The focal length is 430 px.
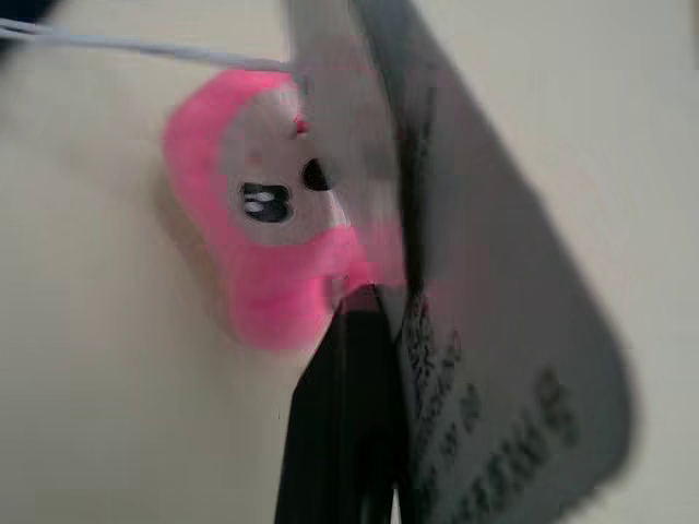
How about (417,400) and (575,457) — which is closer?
(575,457)

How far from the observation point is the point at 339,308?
0.079 metres

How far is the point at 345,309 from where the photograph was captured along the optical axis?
76mm

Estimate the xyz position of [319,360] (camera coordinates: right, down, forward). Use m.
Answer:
(-0.004, 0.016, 0.069)

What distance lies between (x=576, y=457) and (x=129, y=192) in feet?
0.563

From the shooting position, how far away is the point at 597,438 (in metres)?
0.036

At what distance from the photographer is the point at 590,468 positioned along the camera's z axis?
0.118ft

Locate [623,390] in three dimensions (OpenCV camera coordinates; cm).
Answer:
(2.4, 1.1, 3.7)

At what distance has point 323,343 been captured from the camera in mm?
72

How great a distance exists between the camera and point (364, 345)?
0.221 feet

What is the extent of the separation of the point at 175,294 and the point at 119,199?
0.044 metres

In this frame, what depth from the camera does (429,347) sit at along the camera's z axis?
57 mm

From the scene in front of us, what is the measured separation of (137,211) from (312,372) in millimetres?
129

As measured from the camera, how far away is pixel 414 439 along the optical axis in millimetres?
60

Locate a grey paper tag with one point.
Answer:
(492,317)
